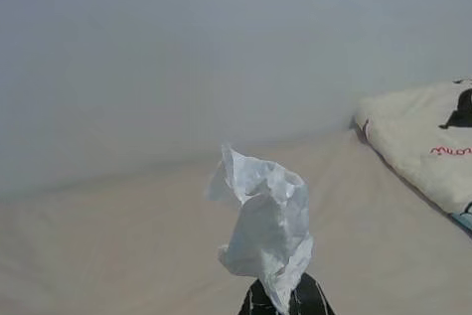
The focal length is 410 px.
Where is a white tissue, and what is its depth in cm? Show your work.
Location: (268, 248)
Endpoints: (242, 274), (279, 165)
Size in the image = √((279 - 242)² + (274 - 165)²) = 115 px
Physical size ≈ 2.7 cm
Distance from the camera = focal length × physical size / size in the image = 410 × 2.7 / 115 = 9.6 cm
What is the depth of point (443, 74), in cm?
95.5
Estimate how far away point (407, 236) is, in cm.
67.6
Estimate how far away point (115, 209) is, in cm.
78.6
